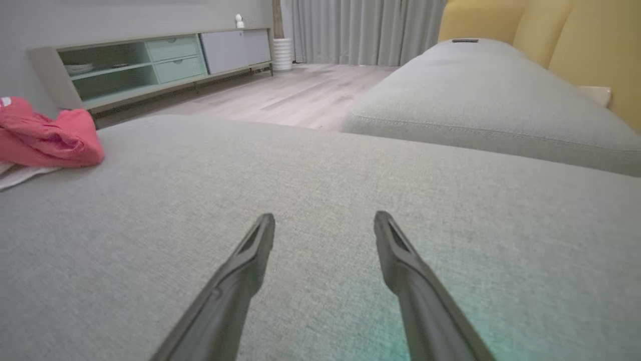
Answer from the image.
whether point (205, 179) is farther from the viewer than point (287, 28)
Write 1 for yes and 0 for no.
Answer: 0
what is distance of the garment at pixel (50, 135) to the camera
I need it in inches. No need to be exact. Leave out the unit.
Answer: 10
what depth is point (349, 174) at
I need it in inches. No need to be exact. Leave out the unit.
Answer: 8
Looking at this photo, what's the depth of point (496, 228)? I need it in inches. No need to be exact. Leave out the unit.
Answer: 6
